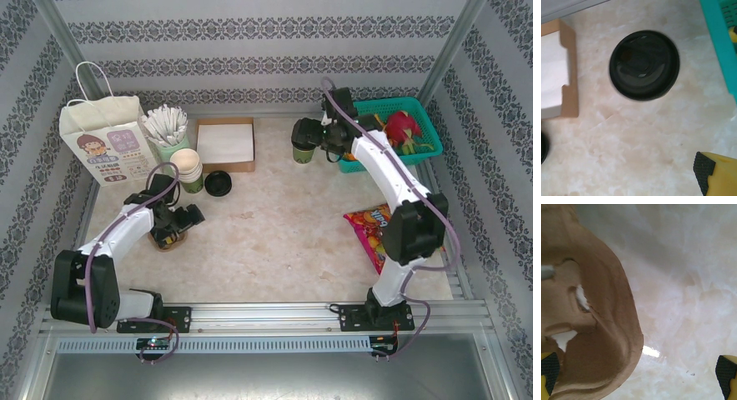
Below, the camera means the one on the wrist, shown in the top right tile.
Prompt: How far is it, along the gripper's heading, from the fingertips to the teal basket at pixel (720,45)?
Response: That'd be 11.2 cm.

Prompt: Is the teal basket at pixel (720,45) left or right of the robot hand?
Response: Right!

